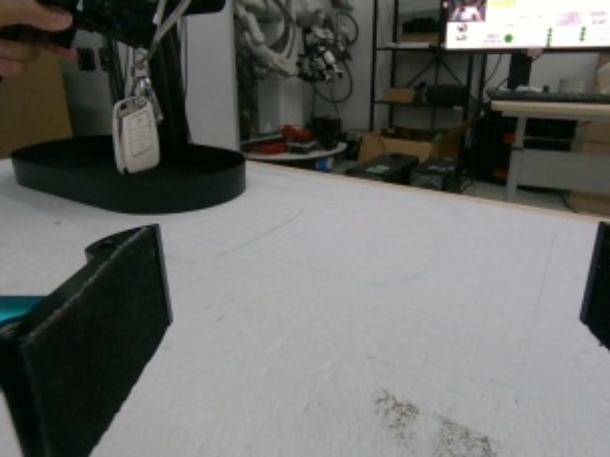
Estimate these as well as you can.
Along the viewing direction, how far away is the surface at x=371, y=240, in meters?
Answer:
It's about 0.338 m away.
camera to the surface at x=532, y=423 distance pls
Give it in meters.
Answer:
The surface at x=532, y=423 sits about 0.167 m away.
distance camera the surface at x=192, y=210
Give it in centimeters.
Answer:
The depth is 40.4 cm.
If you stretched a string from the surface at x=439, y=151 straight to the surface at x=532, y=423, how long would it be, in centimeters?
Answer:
The distance is about 258.1 cm.
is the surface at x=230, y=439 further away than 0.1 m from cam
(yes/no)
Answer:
yes
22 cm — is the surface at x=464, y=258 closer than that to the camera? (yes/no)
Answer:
no
